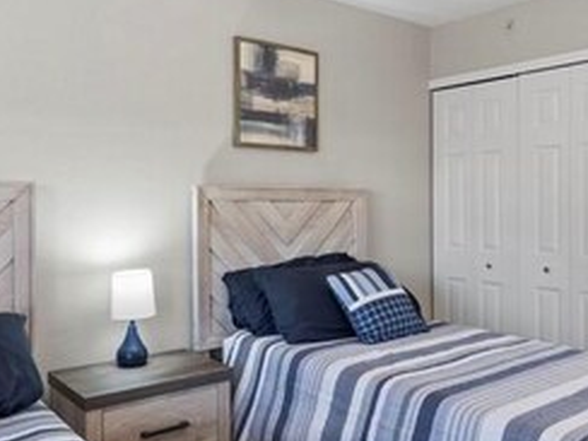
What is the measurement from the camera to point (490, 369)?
2.24 meters

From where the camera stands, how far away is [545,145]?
3.56 meters

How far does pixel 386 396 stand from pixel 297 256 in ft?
4.43

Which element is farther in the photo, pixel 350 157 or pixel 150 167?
pixel 350 157

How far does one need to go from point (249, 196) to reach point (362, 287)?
29.1 inches

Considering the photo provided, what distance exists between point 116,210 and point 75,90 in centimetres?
53

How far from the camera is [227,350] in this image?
2.77m

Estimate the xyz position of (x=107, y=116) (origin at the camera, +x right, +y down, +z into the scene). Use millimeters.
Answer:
(-813, -443, 2769)

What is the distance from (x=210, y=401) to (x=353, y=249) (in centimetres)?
142

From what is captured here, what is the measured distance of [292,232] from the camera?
3.33 m

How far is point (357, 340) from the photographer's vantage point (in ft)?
8.89

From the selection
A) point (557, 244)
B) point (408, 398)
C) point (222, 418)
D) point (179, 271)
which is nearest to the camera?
point (408, 398)

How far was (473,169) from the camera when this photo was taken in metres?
3.91

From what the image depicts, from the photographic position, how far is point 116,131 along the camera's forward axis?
280 centimetres

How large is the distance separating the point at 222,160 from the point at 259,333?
89 cm

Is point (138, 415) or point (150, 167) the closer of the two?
point (138, 415)

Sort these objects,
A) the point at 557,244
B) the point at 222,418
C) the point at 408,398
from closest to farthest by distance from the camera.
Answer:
the point at 408,398
the point at 222,418
the point at 557,244

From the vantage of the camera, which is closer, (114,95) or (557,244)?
(114,95)

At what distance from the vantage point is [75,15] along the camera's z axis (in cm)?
269

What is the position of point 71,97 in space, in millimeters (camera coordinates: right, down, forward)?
(-934, -508, 2669)

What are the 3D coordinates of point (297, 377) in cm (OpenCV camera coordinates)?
(1, 60, 240)

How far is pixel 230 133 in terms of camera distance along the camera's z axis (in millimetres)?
3173

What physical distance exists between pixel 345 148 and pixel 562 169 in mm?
1175
